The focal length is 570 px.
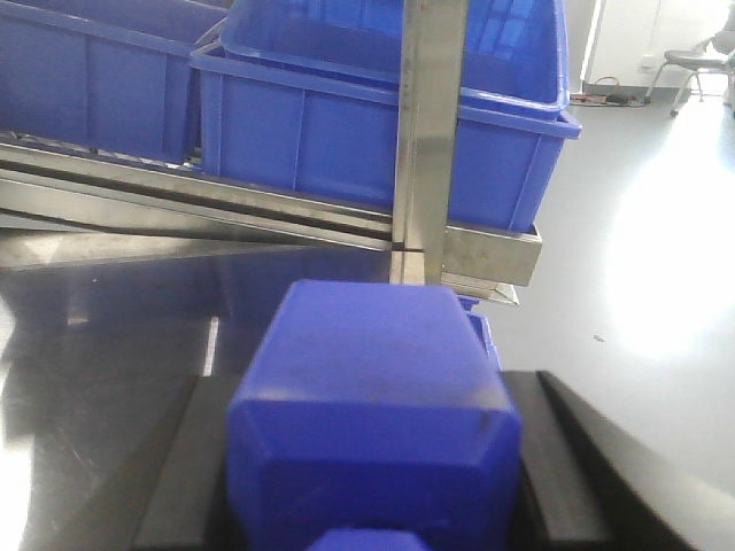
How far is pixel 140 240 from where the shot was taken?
70.2 centimetres

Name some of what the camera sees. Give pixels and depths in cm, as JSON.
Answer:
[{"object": "stainless steel upright post", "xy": [426, 138], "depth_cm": 63.9}, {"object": "slanted steel shelf rail", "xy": [230, 202], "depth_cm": 73.4}, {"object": "large blue plastic bin", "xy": [345, 125], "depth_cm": 70.8}]

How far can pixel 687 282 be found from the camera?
205.6cm

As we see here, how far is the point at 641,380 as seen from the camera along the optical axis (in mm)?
1592

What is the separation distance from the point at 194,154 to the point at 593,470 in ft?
2.66

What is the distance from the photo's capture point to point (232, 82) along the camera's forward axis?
695 millimetres

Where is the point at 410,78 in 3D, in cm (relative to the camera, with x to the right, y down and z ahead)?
(4.8, -19.0, 61.2)

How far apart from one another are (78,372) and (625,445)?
0.48 metres

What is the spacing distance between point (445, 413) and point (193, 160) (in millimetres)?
798

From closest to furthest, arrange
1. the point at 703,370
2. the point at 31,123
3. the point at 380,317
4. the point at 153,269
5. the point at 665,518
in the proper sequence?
the point at 665,518 → the point at 380,317 → the point at 153,269 → the point at 31,123 → the point at 703,370

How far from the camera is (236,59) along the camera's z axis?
687 mm

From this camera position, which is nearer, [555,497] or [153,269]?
[555,497]

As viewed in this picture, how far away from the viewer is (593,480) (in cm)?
8.1

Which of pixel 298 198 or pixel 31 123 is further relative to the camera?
pixel 31 123

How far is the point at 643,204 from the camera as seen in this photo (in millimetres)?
2676

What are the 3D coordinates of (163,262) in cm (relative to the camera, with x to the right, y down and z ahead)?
(-23.0, 0.8, 65.0)

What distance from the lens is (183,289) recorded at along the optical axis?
598 millimetres

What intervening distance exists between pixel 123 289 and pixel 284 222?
0.707 ft
